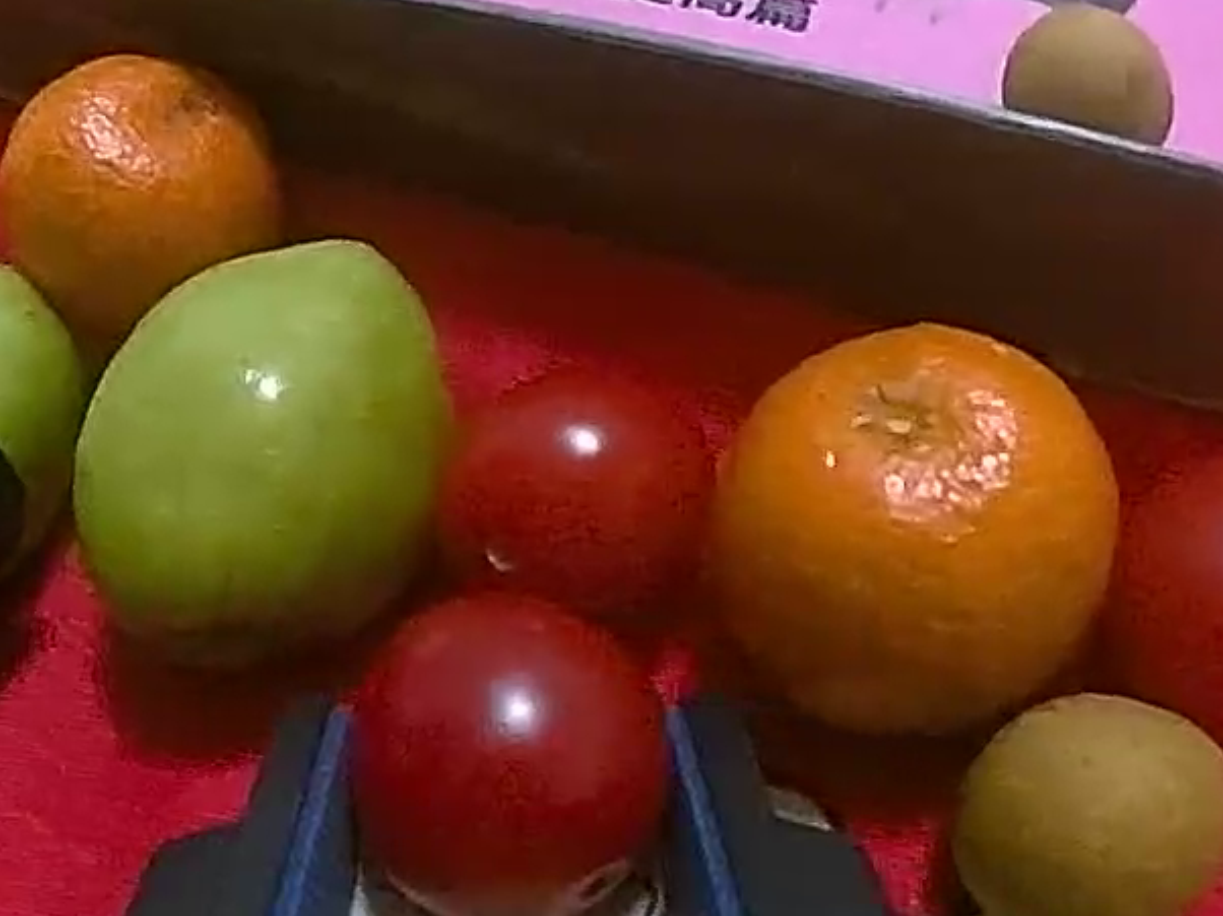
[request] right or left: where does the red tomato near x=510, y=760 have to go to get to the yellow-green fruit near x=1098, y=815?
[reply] Right.
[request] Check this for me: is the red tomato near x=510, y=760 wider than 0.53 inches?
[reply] Yes.
